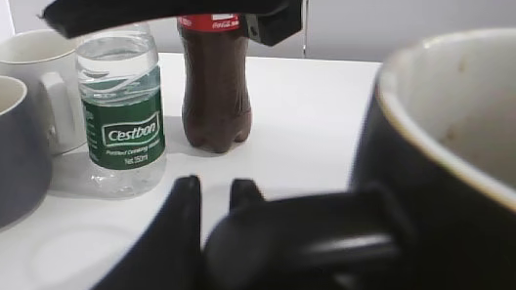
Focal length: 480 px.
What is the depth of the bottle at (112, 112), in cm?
34.9
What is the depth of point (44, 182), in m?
0.36
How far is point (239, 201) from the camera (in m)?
0.10
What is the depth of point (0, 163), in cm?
32.1
